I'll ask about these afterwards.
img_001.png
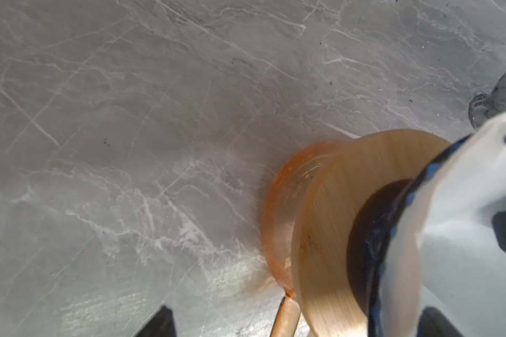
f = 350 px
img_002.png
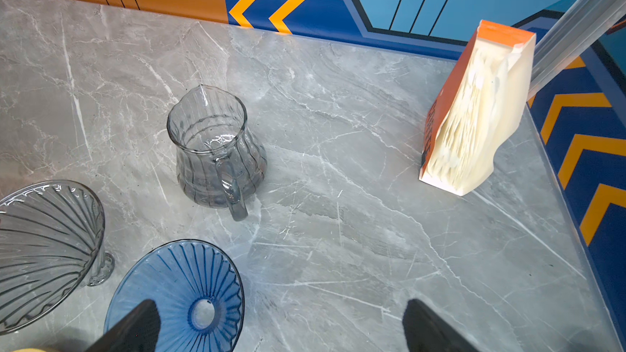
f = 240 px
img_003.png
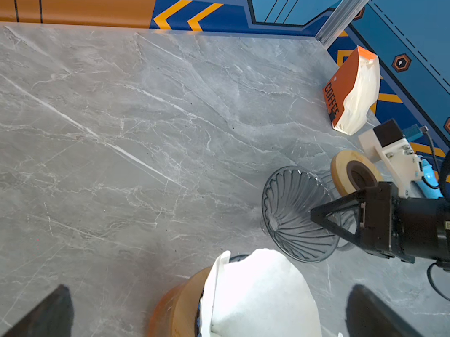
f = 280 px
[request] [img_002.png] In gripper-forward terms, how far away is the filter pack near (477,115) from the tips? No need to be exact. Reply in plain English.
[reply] 189 mm or so.
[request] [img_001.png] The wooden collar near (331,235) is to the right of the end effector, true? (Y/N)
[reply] Y
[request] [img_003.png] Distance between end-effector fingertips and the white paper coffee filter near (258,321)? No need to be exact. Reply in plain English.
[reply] Looks like 185 mm.
